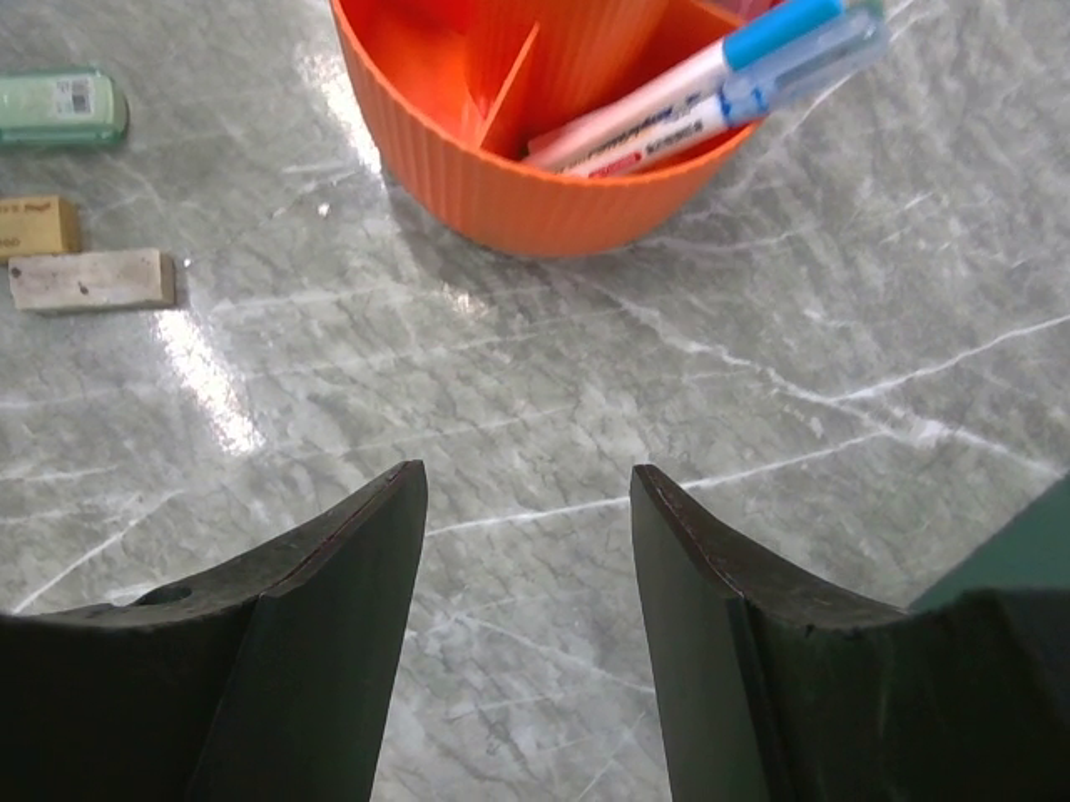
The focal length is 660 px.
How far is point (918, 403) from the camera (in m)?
0.298
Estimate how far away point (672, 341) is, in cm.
28.6
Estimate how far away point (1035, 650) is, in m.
0.033
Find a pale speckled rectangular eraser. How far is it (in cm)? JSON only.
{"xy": [121, 279], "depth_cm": 24.8}
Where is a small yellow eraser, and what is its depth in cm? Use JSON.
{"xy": [39, 226], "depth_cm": 24.5}
